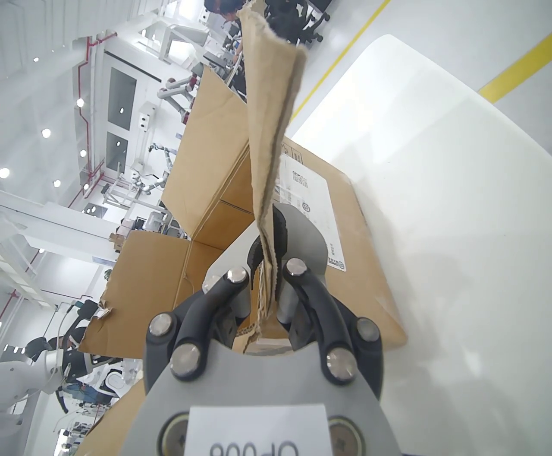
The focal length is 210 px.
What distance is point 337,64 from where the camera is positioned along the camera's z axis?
5.304ft

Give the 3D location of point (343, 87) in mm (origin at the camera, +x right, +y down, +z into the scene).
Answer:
(163, -284, 414)

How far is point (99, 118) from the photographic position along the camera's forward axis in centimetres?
483.6

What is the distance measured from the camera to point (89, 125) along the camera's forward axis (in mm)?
4802

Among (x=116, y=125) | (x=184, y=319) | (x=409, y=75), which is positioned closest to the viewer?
(x=184, y=319)

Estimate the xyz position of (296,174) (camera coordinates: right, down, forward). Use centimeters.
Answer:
(3.0, -4.9, 20.9)

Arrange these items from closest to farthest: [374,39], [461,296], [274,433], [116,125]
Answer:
[274,433], [461,296], [374,39], [116,125]

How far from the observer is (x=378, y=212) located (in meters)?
0.257

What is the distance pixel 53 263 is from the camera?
4673 mm

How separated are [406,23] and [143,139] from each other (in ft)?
18.983

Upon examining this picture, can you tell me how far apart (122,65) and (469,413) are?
6330 mm

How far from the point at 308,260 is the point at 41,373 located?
21.33 inches

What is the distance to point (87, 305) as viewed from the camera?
431mm

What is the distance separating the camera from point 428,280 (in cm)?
18.7

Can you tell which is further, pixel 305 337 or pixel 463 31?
pixel 463 31

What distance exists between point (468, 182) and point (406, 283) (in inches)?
4.44

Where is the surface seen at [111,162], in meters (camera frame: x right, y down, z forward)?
(-4.098, -1.624, 5.405)

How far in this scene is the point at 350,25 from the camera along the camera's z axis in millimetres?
1650

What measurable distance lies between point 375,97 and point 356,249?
0.904ft

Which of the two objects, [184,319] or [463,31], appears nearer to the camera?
[184,319]

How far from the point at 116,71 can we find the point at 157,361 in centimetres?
630.7

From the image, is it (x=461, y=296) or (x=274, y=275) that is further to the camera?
(x=461, y=296)

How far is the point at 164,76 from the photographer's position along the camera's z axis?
4374mm
